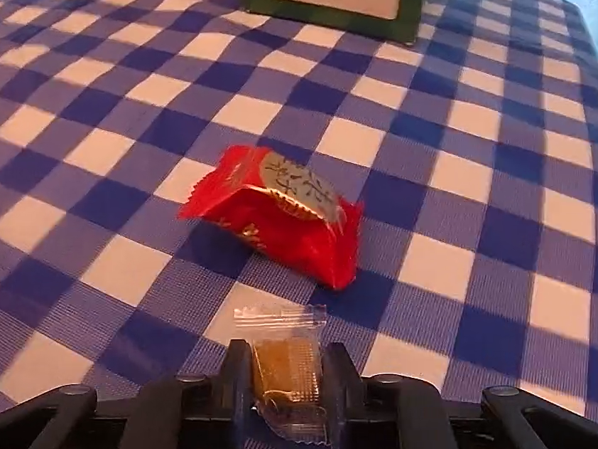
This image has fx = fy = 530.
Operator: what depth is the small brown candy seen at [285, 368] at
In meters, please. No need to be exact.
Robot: 0.13
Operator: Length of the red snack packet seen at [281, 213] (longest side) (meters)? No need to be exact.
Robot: 0.06
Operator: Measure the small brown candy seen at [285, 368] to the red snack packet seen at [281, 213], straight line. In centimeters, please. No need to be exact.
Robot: 7
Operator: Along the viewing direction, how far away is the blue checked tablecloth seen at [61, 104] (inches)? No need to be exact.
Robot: 11
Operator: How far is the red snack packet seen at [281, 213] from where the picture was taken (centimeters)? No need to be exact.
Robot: 19
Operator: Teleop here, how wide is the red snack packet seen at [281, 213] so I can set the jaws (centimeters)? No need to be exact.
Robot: 4
